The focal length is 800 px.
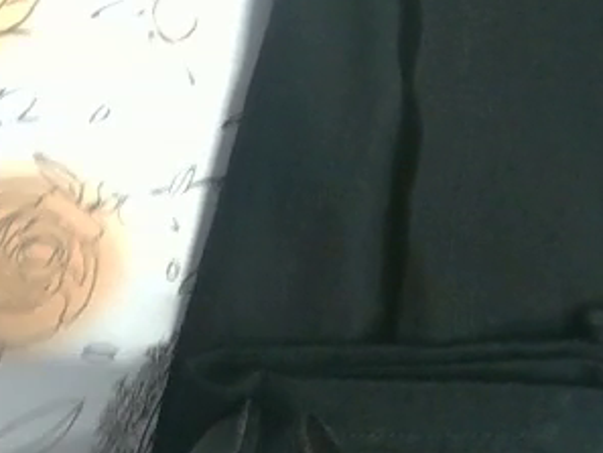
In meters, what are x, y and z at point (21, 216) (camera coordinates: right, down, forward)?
(-0.041, -0.001, 0.116)

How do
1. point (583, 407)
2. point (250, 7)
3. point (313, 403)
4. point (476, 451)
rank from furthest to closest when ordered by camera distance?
1. point (583, 407)
2. point (476, 451)
3. point (313, 403)
4. point (250, 7)

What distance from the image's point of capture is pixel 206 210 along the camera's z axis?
0.449 ft

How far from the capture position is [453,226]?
0.571 feet

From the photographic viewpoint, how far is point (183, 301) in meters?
0.139

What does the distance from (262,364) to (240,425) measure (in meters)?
0.023

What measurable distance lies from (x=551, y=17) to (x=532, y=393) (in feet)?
0.309

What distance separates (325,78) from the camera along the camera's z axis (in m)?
0.141

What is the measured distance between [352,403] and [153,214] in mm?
65

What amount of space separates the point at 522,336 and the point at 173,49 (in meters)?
0.123

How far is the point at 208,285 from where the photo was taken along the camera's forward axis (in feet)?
0.459

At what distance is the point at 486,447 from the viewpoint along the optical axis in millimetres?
204

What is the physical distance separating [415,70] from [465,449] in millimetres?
99

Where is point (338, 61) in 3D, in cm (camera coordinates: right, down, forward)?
(0.6, -2.8, 14.2)

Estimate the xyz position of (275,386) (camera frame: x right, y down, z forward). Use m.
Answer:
(-0.005, 0.031, 0.154)

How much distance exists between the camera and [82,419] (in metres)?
0.132

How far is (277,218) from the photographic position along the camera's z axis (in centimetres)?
14.4

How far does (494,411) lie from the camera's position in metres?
0.201

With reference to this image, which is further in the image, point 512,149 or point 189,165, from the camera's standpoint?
point 512,149

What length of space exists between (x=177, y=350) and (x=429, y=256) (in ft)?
0.197

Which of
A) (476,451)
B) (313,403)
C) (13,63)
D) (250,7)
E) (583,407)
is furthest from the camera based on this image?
(583,407)

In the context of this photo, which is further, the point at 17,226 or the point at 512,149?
the point at 512,149
